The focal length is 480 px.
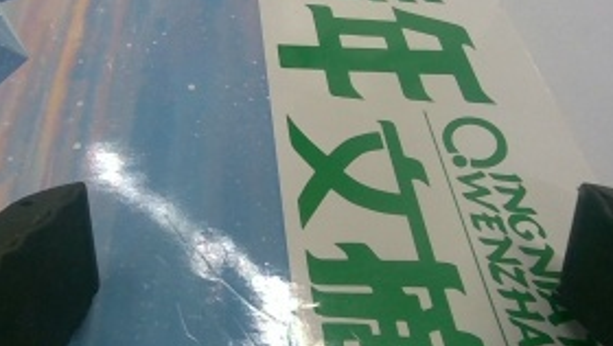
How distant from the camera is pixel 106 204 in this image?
0.342 ft

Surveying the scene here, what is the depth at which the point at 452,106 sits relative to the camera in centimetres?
12.4

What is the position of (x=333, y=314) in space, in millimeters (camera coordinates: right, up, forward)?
(5, -27, 92)

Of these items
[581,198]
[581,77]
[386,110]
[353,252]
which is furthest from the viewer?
[581,77]

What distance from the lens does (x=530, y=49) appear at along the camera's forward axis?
6.38 inches

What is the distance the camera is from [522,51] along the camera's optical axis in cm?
13.6

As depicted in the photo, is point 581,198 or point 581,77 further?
point 581,77

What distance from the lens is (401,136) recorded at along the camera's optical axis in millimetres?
118

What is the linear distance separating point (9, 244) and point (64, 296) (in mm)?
14

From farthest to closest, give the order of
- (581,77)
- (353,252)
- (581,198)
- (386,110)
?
(581,77), (386,110), (353,252), (581,198)

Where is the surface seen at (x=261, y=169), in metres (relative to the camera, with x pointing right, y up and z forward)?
(-0.011, 0.001, 0.111)

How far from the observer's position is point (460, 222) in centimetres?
10.4

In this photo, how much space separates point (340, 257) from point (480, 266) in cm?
2.9

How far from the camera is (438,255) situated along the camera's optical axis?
3.94 inches

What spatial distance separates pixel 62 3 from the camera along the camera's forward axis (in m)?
0.144

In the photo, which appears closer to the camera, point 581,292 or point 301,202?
point 581,292

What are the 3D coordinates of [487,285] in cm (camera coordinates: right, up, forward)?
(3.6, -2.2, 9.6)

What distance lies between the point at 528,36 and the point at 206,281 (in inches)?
5.42

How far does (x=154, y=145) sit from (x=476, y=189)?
2.99 inches

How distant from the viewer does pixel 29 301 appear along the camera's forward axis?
6.4 cm

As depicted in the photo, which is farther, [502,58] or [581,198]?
[502,58]

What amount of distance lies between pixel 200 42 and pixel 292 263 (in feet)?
0.238

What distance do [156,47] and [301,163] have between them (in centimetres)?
5.8
